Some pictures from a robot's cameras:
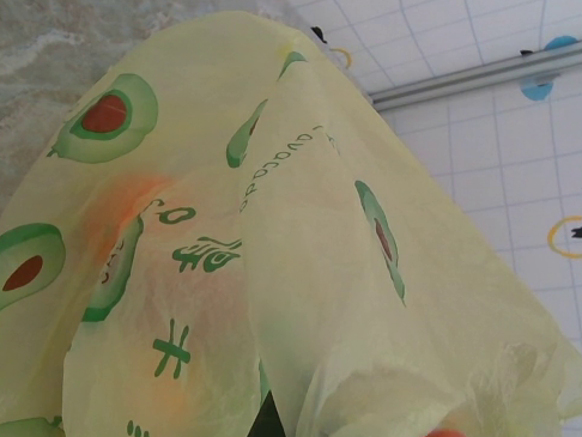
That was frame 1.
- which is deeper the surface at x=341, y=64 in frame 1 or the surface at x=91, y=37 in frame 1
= surface at x=341, y=64 in frame 1
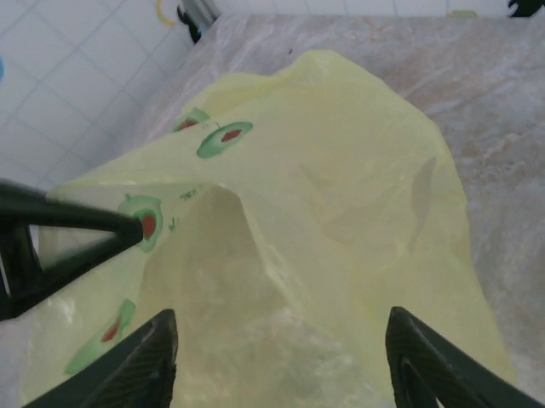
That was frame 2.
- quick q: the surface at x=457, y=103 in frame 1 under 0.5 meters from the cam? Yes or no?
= No.
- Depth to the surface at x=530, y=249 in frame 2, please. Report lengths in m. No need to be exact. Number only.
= 0.23
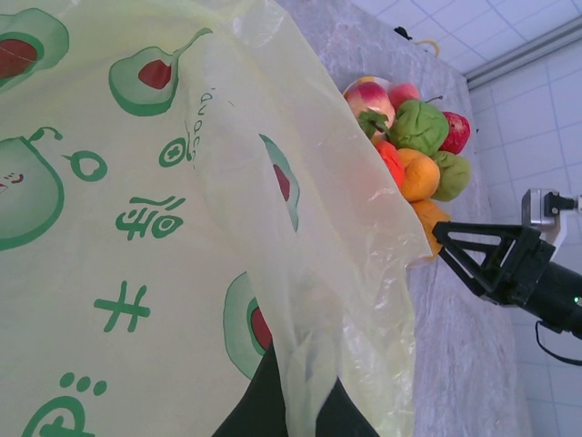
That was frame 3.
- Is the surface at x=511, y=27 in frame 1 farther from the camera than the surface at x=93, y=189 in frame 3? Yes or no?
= Yes.
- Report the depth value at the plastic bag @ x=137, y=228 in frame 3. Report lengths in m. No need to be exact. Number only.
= 0.22
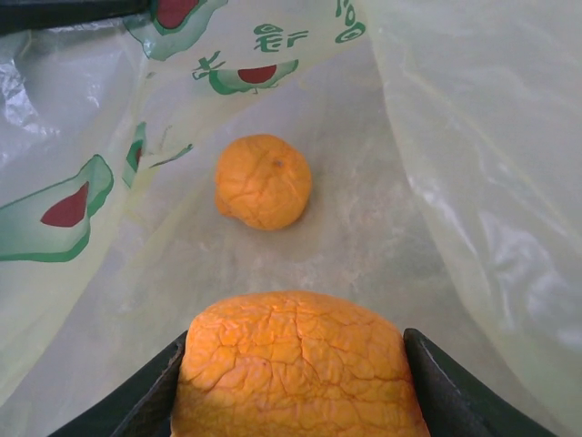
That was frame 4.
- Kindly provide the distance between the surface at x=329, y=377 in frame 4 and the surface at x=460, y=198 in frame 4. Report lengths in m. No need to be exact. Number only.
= 0.18
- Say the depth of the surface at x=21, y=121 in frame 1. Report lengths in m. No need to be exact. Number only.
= 0.24
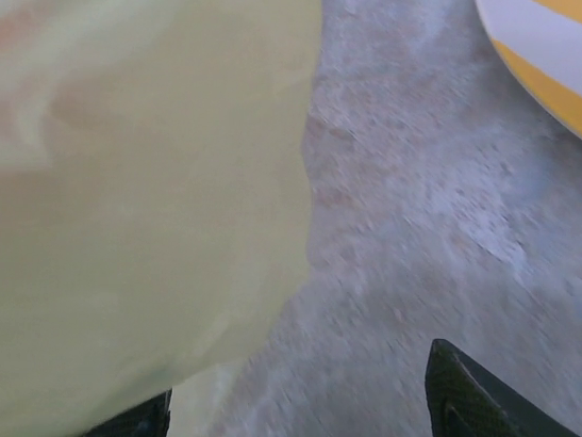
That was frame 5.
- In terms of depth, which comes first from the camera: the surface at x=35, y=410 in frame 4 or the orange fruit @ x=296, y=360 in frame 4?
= orange fruit @ x=296, y=360 in frame 4
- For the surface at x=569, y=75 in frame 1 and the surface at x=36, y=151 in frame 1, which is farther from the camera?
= surface at x=569, y=75 in frame 1
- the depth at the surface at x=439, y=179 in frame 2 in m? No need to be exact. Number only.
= 0.29
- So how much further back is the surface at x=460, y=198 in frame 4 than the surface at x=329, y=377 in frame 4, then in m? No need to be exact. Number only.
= 0.14
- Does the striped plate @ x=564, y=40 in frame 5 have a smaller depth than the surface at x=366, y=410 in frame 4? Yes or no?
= No.
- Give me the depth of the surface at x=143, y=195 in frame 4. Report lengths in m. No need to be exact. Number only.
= 0.38
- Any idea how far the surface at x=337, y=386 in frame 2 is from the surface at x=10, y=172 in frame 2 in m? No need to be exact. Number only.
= 0.62
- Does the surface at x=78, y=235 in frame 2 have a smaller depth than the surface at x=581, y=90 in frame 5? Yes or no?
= No.
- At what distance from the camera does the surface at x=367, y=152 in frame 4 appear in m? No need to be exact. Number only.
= 0.27
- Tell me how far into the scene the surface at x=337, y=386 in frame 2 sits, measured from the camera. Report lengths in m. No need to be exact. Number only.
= 0.25
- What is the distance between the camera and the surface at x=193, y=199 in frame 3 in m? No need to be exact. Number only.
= 0.22
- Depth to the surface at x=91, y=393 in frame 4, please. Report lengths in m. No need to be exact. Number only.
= 0.26
